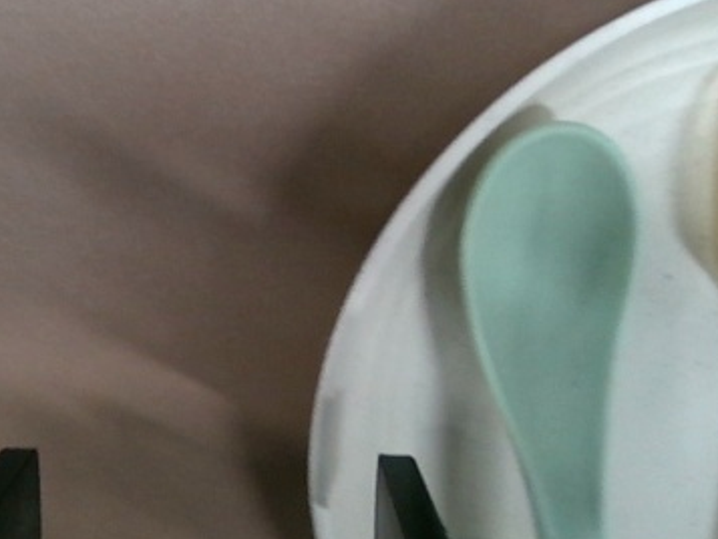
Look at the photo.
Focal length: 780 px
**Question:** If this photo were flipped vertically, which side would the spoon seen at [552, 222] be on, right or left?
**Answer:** right

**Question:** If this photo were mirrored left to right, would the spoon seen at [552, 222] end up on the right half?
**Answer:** no

